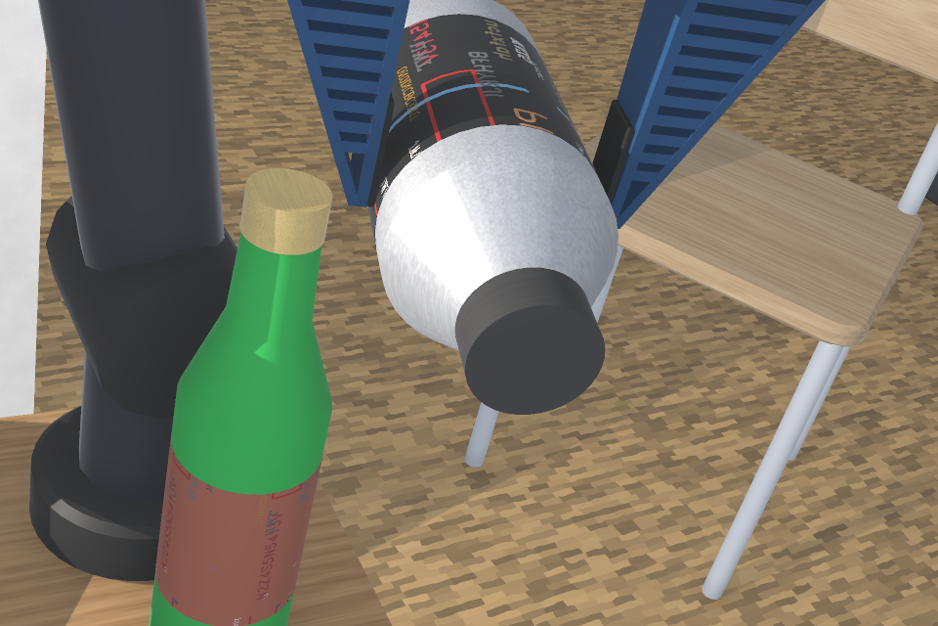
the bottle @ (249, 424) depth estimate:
44.7 cm.
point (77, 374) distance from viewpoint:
173.7 cm.
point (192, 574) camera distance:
48.9 cm.
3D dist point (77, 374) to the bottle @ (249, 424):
137.6 cm.
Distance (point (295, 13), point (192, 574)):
29.8 cm.
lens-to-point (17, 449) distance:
61.4 cm.
